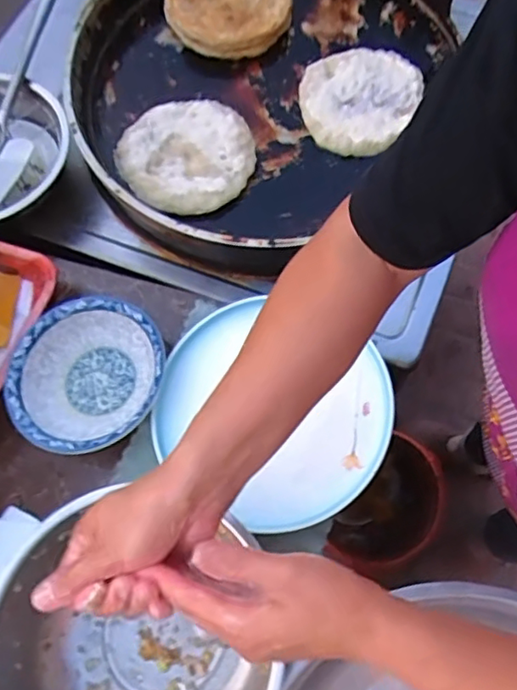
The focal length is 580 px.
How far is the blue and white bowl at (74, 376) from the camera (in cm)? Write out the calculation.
Edge pixels: (6, 376), (161, 375)
Physical span ≈ 17.3 cm
Apparent span = √((161 - 6)² + (376 - 375)²) = 155 px
Distance from the camera = focal length · physical span / apparent span = 580 · 17.3 / 155 = 64.7 cm
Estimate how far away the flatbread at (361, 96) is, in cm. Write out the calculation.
Edge pixels: (298, 98), (422, 98)
Physical span ≈ 16.8 cm
Apparent span = 422 - 298 = 124 px
Distance from the camera = focal length · physical span / apparent span = 580 · 16.8 / 124 = 78.6 cm
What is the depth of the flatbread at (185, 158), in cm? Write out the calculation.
Edge pixels: (114, 157), (256, 158)
Physical span ≈ 18.5 cm
Apparent span = √((256 - 114)² + (158 - 157)²) = 142 px
Distance from the camera = focal length · physical span / apparent span = 580 · 18.5 / 142 = 75.6 cm
